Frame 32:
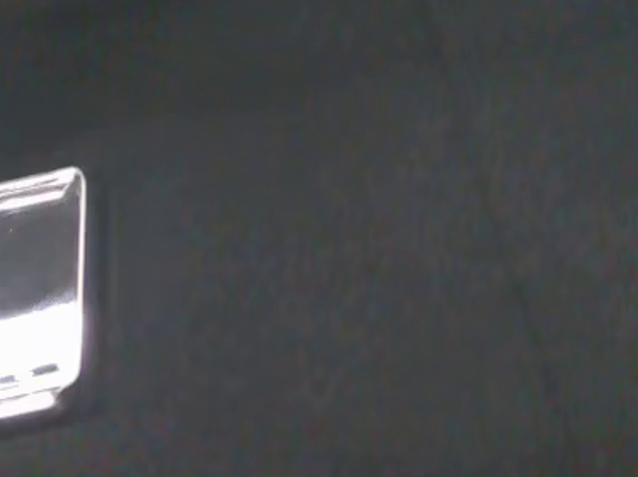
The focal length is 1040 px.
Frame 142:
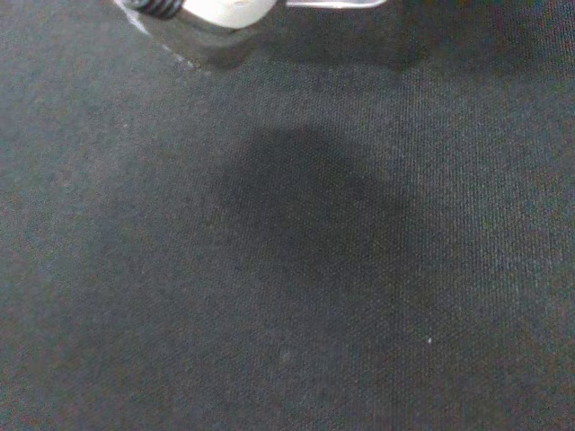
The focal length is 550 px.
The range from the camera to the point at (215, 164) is 14 cm.
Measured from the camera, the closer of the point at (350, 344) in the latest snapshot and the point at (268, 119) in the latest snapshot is the point at (350, 344) in the latest snapshot.
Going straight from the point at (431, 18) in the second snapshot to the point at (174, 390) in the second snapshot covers 12 cm.
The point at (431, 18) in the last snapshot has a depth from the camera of 16 cm.
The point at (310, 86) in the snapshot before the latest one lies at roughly 42 cm from the camera.
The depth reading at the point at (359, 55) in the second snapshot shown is 15 cm.
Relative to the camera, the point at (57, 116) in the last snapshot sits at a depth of 16 cm.
